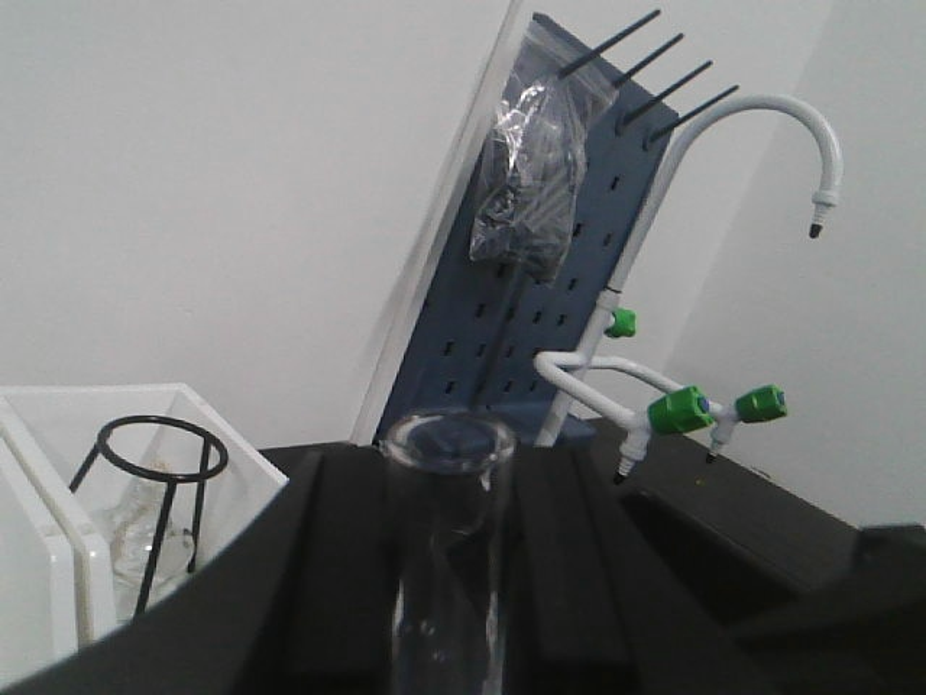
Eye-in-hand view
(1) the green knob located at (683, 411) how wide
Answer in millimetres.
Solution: 55 millimetres.
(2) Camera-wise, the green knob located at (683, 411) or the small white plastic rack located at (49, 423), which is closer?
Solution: The small white plastic rack.
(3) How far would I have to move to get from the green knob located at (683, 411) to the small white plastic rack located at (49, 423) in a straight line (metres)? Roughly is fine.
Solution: 0.53 metres.
